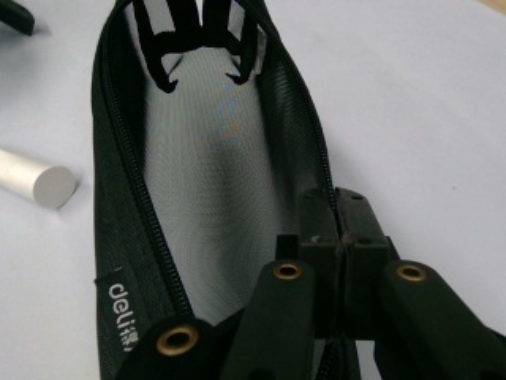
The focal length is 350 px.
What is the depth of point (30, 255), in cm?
19.9
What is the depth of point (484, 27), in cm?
29.5
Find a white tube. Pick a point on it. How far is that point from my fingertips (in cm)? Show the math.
Where the fingertips would meet: at (322, 209), depth ≈ 11.2 cm
White tube: at (43, 182), depth ≈ 20.1 cm
Ahead = object depth - fingertip depth = 20.1 - 11.2 = 8.9 cm
Right of the fingertips ≈ -15.7 cm
Down from the fingertips ≈ -1.1 cm
Distance = √(ahead² + right² + down²) = √(8.9² + (-15.7)² + (-1.1)²) = 18.1 cm
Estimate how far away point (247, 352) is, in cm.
5.2
